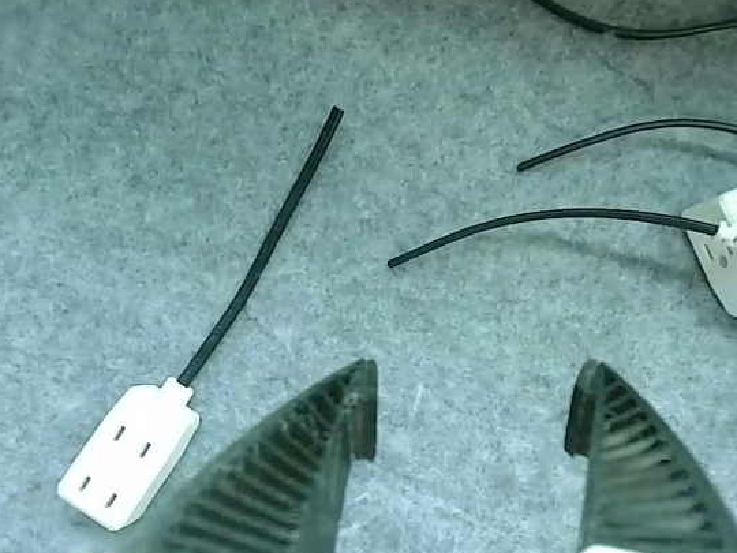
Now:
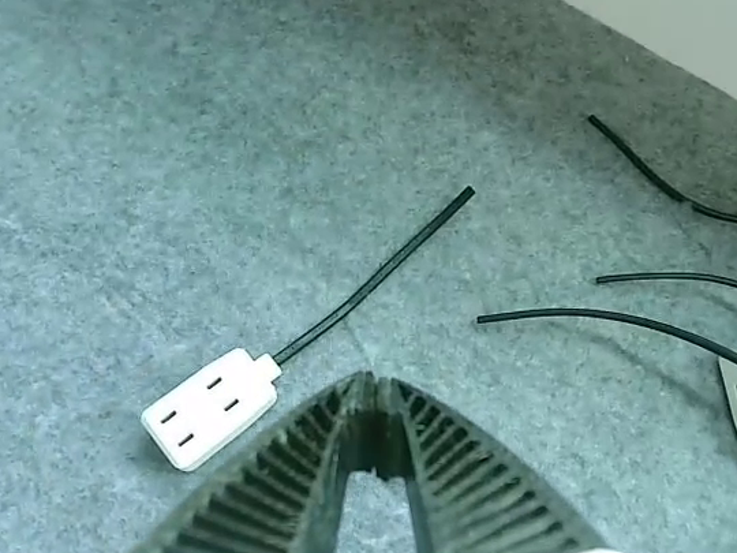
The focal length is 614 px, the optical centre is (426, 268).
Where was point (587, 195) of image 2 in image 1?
[485, 64]
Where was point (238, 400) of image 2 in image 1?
[150, 444]
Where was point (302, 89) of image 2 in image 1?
[110, 45]
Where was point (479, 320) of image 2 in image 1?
[393, 262]
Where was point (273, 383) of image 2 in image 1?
[188, 405]
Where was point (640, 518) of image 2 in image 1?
hidden
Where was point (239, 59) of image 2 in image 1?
[25, 35]
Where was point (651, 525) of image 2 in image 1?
hidden
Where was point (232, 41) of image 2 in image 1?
[10, 15]
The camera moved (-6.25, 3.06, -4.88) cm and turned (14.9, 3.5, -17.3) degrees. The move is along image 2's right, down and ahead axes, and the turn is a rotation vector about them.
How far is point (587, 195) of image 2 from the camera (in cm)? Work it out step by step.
Same point in image 1: (485, 64)
Lens distortion: small
Corrected for the turn = (485, 64) rotated by (-14.9, -3.5, 17.3) degrees = (478, 249)
Shift in x = 478 - 587 = -109 px
Pixels from centre = 478 - 426 = 52 px
Depth = (focal length * move right - pixels from centre * move ahead) / shift = (614 * (-6.25) - 52 * (-4.88)) / (-109) = (-3837.5 - (-253.76)) / (-109) = -3583.74 / (-109) = 32.9 cm
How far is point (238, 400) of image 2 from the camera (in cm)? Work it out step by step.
Same point in image 1: (150, 444)
Lens distortion: small
Corrected for the turn = (150, 444) rotated by (-14.9, -3.5, 17.3) degrees = (2, 528)
Shift in x = 2 - 238 = -236 px
Pixels from centre = 2 - 426 = -424 px
Depth = (focal length * move right - pixels from centre * move ahead) / shift = (614 * (-6.25) - (-424) * (-4.88)) / (-236) = (-3837.5 - 2069.12) / (-236) = -5906.62 / (-236) = 25.0 cm
